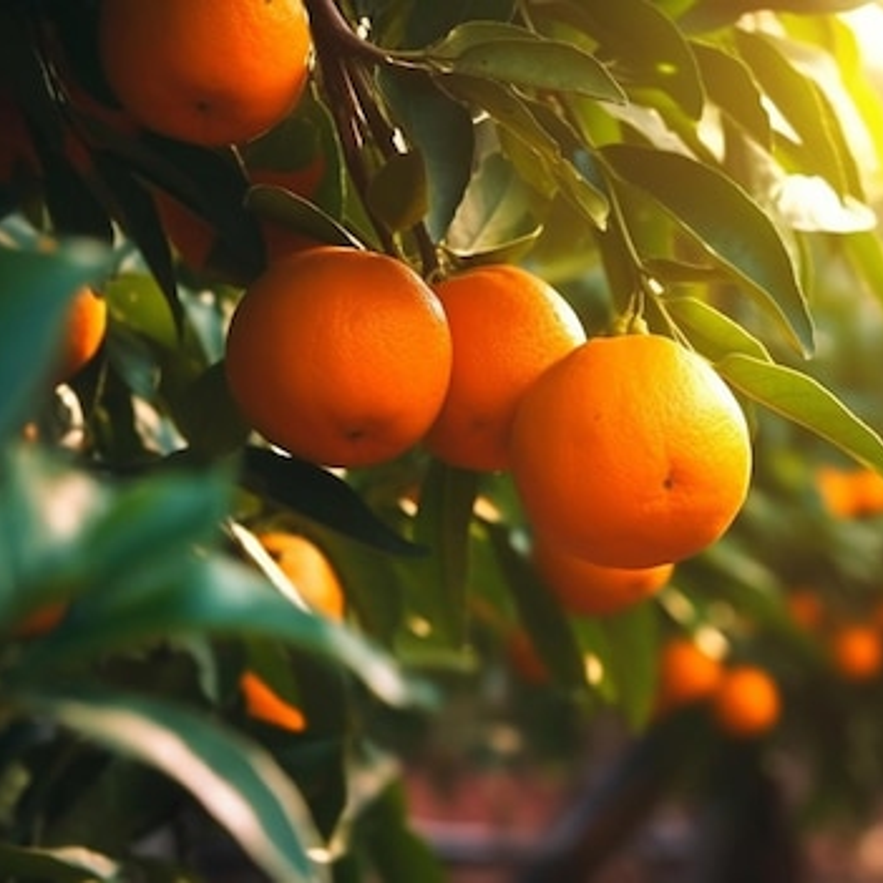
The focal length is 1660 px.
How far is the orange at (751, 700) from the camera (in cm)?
187.0
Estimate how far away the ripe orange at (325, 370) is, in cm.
55.2
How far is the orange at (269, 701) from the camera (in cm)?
82.5
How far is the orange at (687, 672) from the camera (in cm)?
175.2
